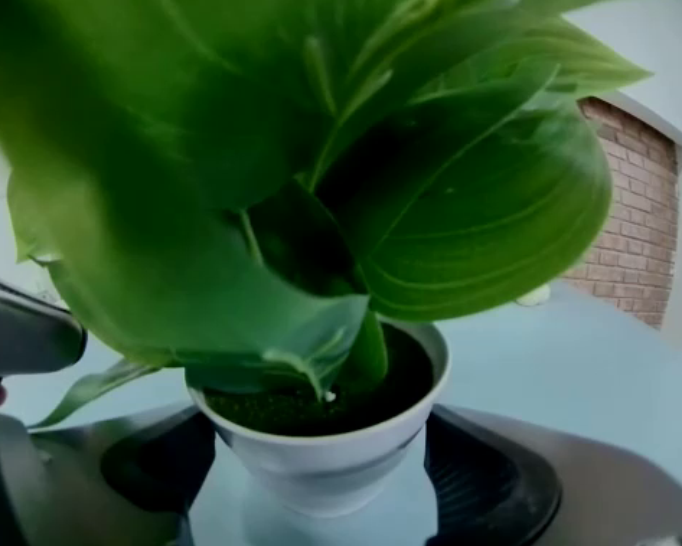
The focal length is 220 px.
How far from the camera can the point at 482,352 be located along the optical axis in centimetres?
21.6

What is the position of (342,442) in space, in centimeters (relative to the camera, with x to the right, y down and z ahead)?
(0.2, 5.1, 5.5)

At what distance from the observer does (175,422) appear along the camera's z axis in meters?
0.059

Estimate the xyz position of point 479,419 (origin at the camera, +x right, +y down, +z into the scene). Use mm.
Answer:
(59, 59, 71)

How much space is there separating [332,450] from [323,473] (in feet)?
0.069

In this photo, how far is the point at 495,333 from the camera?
25.5cm

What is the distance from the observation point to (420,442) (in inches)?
4.58

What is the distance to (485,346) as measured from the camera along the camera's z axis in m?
0.227

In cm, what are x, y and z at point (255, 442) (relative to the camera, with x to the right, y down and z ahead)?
(-2.7, 5.5, 5.4)

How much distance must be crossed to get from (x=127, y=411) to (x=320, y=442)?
208 millimetres

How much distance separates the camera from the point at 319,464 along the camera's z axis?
5.8 centimetres

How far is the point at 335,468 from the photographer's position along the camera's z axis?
0.200 feet

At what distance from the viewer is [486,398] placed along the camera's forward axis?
0.148m

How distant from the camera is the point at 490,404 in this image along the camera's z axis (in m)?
0.141
